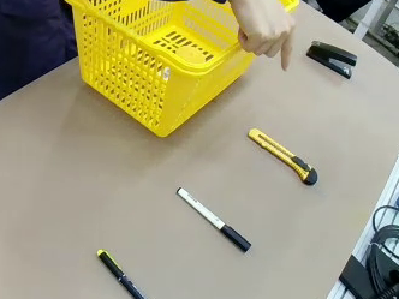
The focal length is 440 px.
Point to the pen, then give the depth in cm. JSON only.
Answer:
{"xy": [131, 288], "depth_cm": 52.7}

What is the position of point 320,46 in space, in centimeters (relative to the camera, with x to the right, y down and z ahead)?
(28.4, -24.4, 98.0)

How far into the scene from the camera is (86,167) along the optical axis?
2.067 ft

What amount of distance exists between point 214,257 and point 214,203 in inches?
3.60

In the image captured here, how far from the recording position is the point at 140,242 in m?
0.580

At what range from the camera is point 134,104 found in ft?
2.217

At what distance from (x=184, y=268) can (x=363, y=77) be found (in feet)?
2.328

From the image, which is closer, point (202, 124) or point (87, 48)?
point (87, 48)

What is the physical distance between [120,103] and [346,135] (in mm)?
459

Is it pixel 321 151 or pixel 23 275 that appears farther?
pixel 321 151

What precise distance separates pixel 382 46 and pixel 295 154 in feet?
8.889

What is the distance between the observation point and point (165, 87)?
0.599 m

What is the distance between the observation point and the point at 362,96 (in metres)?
0.968

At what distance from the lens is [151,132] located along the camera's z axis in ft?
2.325

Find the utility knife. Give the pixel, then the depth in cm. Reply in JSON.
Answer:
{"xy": [283, 155], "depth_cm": 75.3}

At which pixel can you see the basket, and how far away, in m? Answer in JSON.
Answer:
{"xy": [156, 59], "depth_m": 0.560}

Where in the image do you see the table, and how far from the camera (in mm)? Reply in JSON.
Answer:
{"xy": [12, 215], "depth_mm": 548}

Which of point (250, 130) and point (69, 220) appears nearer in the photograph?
point (69, 220)

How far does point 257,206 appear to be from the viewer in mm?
678

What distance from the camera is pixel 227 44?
865 millimetres

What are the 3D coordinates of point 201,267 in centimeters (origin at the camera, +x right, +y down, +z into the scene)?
(0.4, 16.1, 58.3)

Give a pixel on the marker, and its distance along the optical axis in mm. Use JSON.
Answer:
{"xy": [213, 220], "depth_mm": 631}
